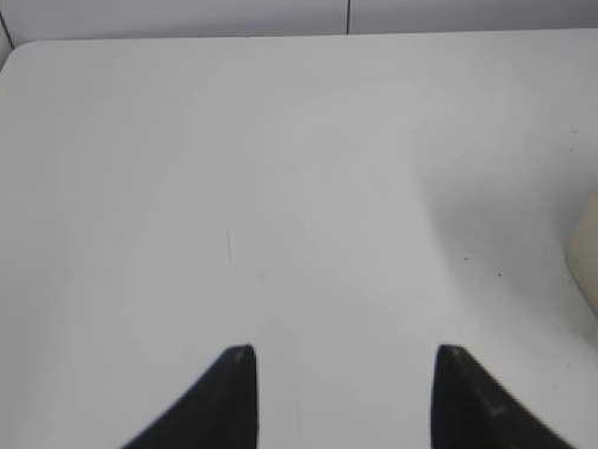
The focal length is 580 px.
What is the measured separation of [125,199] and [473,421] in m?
0.463

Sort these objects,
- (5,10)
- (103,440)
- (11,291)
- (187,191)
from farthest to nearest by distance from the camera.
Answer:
(5,10), (187,191), (11,291), (103,440)

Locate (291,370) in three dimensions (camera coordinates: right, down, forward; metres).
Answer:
(-0.005, 0.099, 0.397)

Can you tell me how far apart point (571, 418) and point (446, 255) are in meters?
0.149

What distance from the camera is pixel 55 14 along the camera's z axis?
683 millimetres

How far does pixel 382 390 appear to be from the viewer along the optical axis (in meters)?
0.386

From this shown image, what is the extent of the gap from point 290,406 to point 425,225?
0.640 ft

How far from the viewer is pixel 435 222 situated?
0.491m

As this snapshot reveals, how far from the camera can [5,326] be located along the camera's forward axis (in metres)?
0.427

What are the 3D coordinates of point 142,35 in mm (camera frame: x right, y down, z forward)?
(-184, -224, 711)

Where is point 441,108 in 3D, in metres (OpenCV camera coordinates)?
(0.147, -0.119, 0.600)

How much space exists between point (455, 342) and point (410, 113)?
271 mm

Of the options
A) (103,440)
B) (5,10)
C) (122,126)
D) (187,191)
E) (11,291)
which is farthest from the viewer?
(5,10)

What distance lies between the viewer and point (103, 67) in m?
0.658

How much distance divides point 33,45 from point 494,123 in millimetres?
518

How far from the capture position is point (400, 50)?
67.9cm

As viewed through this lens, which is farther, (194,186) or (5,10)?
(5,10)

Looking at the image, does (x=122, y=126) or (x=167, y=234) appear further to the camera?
(x=122, y=126)

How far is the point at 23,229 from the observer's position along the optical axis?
49.2 centimetres

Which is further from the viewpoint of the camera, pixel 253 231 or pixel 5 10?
pixel 5 10

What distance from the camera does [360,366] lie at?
0.399 metres

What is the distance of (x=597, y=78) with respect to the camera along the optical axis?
2.082 feet

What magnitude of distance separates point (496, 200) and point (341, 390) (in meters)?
0.230
